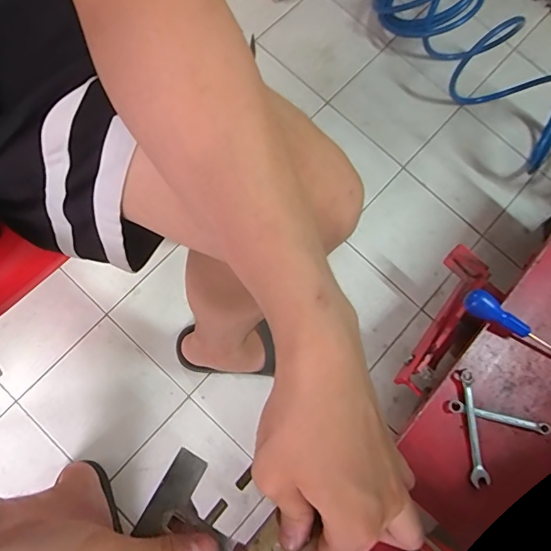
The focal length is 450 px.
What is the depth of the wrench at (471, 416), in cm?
59.1
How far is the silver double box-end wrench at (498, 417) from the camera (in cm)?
59.6
